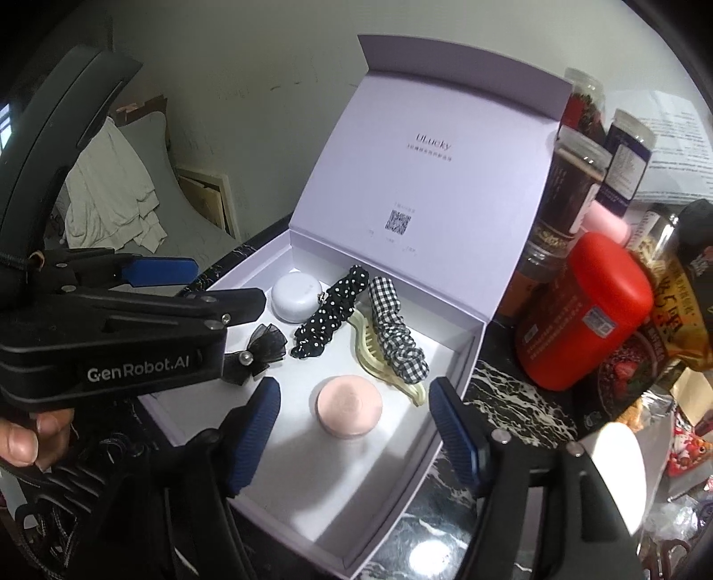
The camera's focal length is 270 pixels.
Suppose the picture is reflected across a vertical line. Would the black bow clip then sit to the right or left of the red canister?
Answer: right
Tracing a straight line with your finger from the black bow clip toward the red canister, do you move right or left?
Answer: right
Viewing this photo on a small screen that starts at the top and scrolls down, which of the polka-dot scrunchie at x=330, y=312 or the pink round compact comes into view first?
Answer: the polka-dot scrunchie
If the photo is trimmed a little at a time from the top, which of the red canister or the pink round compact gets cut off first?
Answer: the red canister
